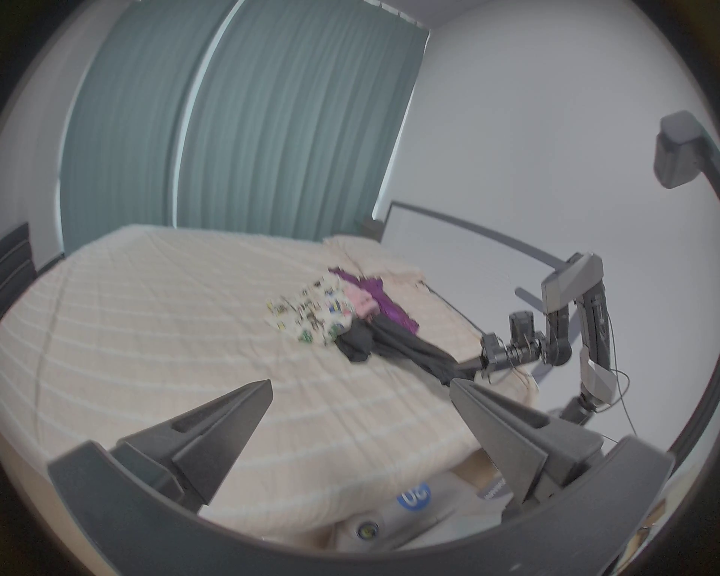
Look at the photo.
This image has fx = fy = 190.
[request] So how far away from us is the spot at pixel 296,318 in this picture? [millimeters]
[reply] 553 millimeters
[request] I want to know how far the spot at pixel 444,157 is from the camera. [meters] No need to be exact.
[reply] 1.05 meters
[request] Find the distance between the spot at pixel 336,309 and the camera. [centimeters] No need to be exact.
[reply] 55 centimeters
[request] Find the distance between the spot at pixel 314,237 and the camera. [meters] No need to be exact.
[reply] 1.78 meters
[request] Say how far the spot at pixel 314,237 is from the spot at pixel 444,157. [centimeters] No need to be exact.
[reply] 128 centimeters
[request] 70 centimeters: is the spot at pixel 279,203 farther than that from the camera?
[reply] yes
